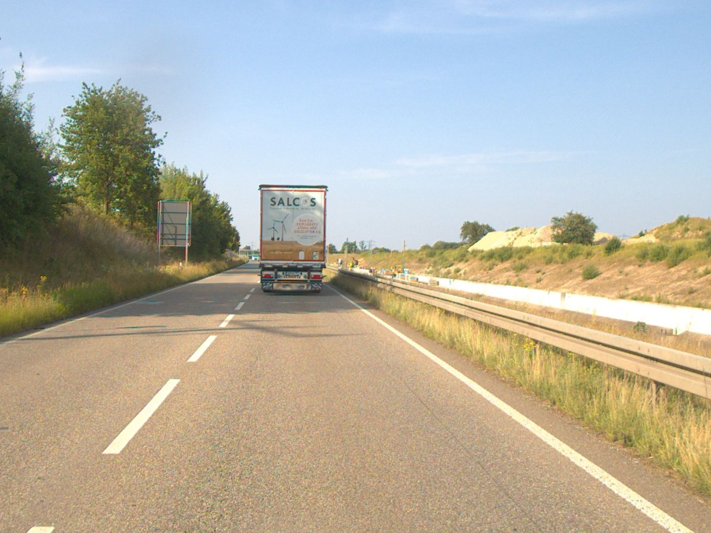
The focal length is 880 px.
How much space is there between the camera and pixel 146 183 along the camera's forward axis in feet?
221

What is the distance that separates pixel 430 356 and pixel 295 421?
5.64 m

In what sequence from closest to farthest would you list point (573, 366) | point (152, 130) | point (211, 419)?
point (211, 419) → point (573, 366) → point (152, 130)

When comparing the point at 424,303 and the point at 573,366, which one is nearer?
the point at 573,366

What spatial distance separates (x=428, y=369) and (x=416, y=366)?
0.39m

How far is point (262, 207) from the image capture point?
3247 cm

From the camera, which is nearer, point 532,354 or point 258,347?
point 532,354

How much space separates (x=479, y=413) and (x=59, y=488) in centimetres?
436

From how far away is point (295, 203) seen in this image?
32.8m

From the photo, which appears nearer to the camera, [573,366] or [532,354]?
[573,366]

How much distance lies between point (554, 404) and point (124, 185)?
60037 mm

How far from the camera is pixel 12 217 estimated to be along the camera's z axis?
106 feet

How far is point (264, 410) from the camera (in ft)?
28.9

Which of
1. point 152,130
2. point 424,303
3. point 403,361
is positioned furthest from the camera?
point 152,130

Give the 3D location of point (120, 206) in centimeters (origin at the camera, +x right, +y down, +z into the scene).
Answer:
(-1975, -478, 7284)

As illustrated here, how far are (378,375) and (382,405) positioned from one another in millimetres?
2219

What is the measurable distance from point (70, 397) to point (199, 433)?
266cm

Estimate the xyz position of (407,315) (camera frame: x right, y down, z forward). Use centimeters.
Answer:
(120, 109, 2076)

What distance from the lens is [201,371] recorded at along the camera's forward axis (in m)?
11.6

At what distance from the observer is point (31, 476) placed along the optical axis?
6.06 m

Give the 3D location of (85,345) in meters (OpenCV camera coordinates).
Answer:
(-4.70, 1.30, 15.09)

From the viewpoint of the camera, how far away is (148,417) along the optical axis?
832cm

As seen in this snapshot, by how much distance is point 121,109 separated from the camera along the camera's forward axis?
68.4 m
